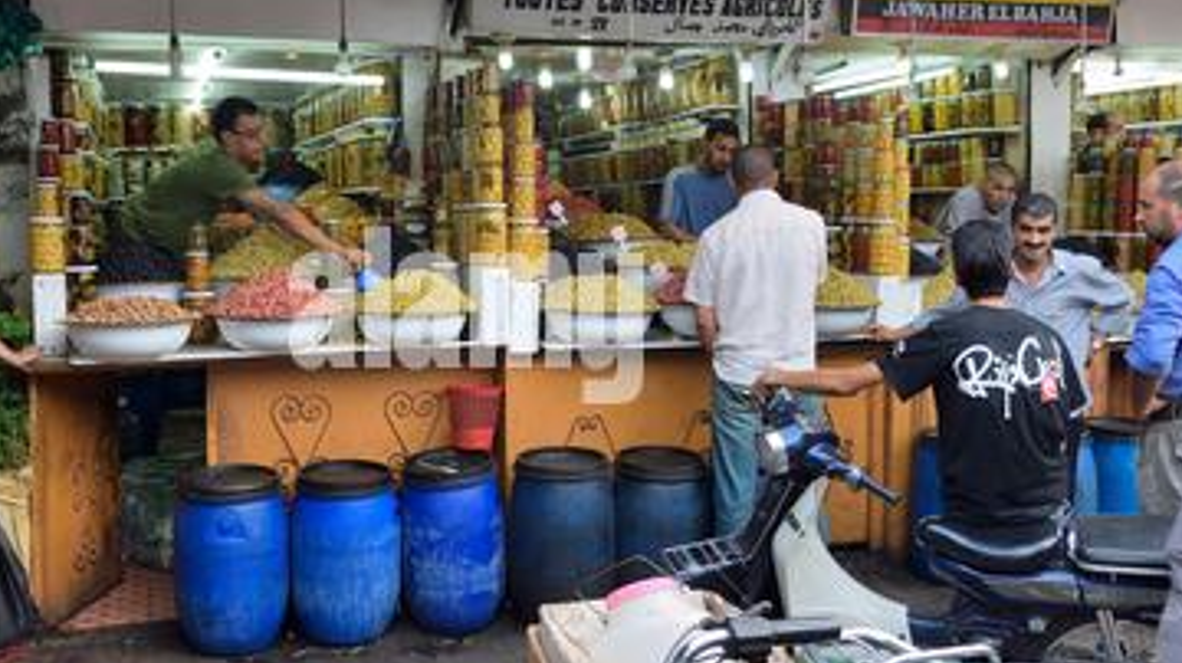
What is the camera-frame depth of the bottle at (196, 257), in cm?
512.9
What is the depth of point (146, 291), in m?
5.12
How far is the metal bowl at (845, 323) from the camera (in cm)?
533.2
